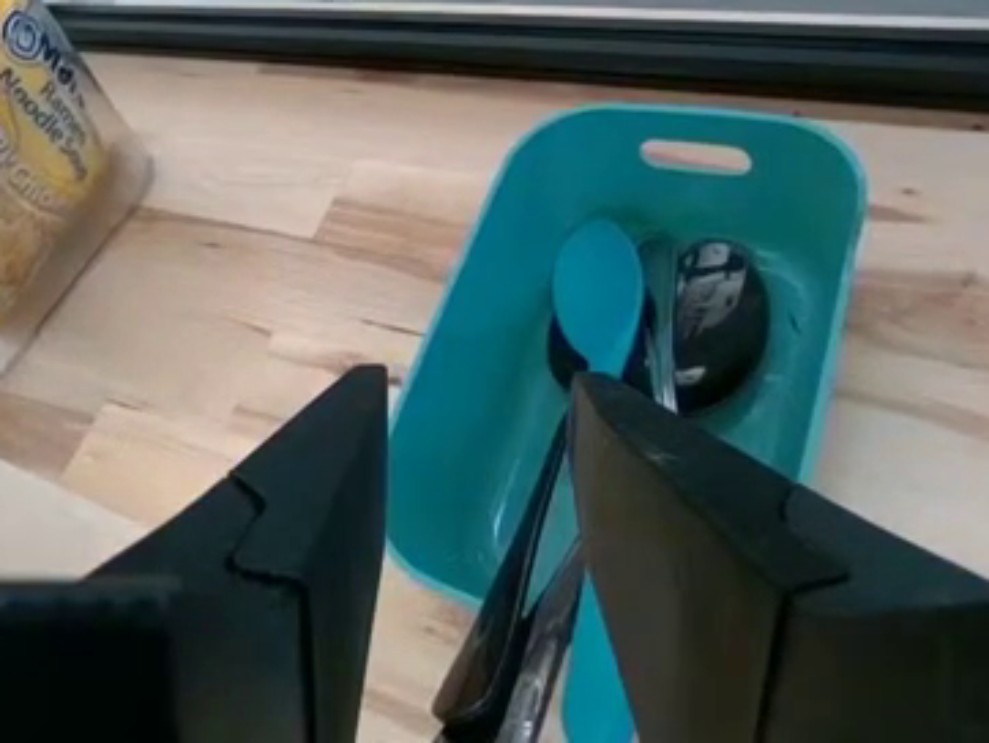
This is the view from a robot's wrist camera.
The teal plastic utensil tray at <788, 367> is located 0.193 m from the end effector's fingertips.
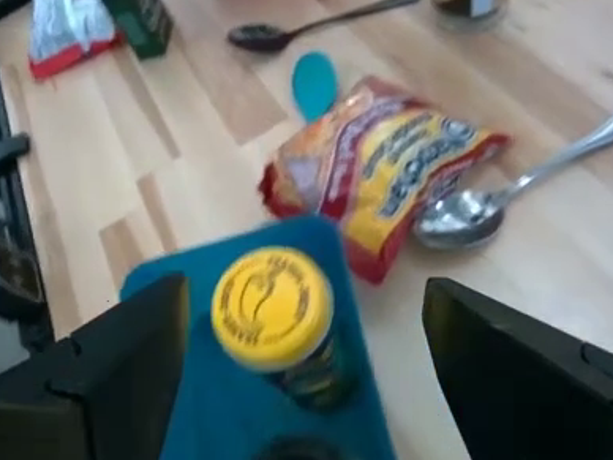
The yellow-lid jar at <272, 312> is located 0.096 m from the end effector's fingertips.
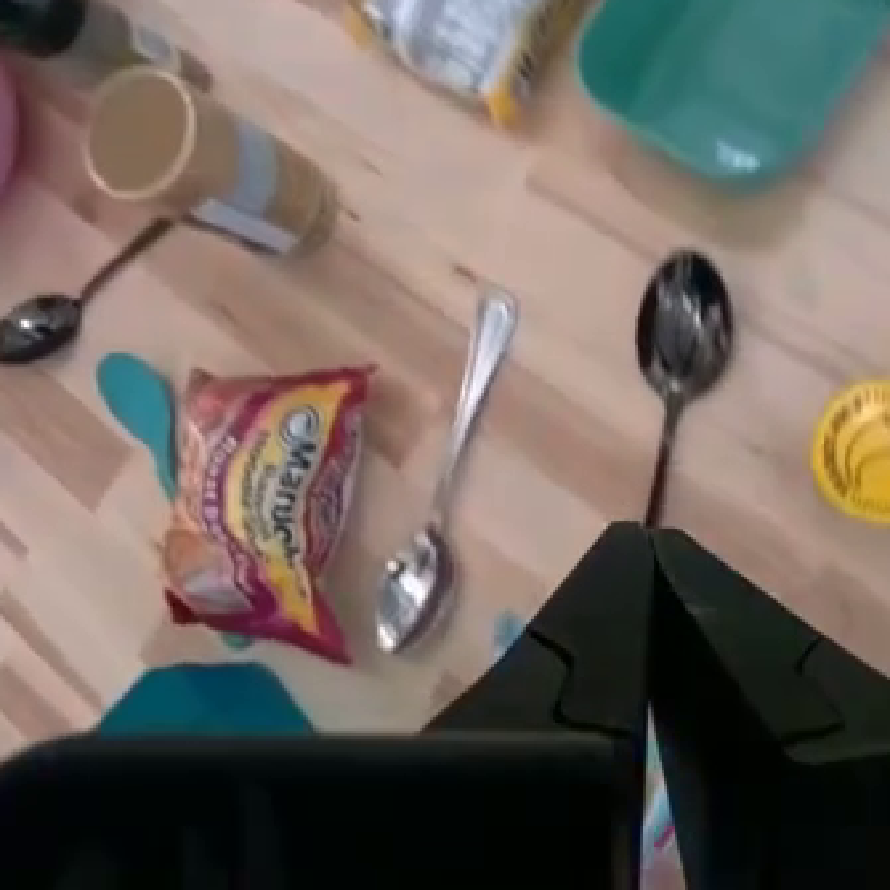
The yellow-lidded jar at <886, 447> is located 0.191 m from the end effector's fingertips.
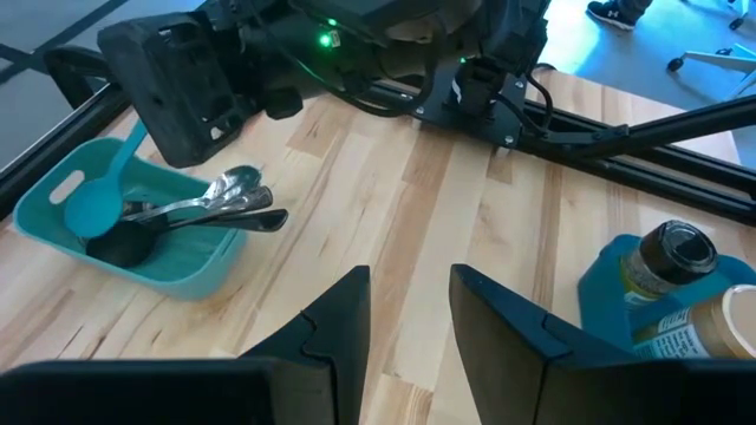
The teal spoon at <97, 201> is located 0.297 m from the end effector's fingertips.
